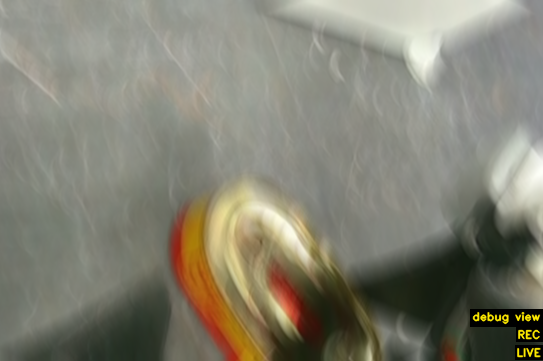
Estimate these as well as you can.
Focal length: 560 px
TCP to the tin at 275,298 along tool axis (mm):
78
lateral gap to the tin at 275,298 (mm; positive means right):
-23
